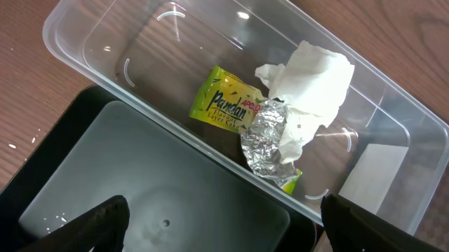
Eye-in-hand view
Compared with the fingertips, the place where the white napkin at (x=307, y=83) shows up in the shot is higher.
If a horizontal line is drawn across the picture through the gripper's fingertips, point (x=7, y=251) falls below it.
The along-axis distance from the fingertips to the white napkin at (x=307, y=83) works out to 13.0 cm.
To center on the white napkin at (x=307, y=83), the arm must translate right.
